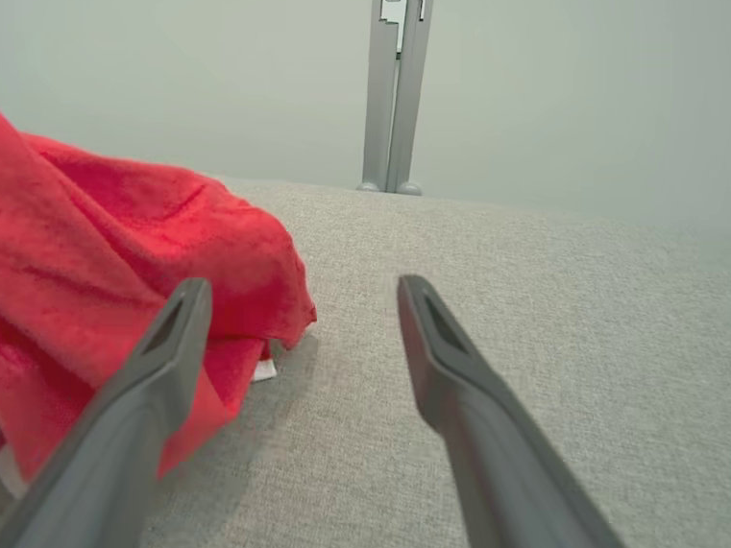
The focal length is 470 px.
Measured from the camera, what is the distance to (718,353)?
26.8 cm

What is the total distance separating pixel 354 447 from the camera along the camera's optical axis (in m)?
0.194

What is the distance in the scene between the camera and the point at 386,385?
0.220m

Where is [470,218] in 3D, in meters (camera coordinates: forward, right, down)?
(0.365, 0.076, -0.042)

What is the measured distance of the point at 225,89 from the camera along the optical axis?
627 millimetres

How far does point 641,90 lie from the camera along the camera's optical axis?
0.592 meters

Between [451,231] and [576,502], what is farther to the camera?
[451,231]

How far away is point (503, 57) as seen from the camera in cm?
58.8

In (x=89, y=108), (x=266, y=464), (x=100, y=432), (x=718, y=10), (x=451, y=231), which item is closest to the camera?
(x=100, y=432)

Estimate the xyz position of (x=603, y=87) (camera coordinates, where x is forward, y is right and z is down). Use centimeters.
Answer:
(59.5, 27.9, -22.1)

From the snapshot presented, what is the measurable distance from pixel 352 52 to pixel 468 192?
9.83 inches

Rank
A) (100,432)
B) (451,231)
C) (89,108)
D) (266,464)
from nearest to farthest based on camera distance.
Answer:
(100,432) < (266,464) < (451,231) < (89,108)

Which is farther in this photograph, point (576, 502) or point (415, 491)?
point (415, 491)

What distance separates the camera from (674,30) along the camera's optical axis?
552mm

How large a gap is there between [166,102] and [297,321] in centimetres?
57.9

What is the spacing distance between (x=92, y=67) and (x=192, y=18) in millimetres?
175

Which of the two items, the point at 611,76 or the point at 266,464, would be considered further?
the point at 611,76

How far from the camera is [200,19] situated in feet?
1.895

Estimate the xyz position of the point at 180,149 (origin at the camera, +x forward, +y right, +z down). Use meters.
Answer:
(0.679, -0.280, -0.190)

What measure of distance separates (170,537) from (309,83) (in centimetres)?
57.8

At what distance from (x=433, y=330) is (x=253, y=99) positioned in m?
0.618

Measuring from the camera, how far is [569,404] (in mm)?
226

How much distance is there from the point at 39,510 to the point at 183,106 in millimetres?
685
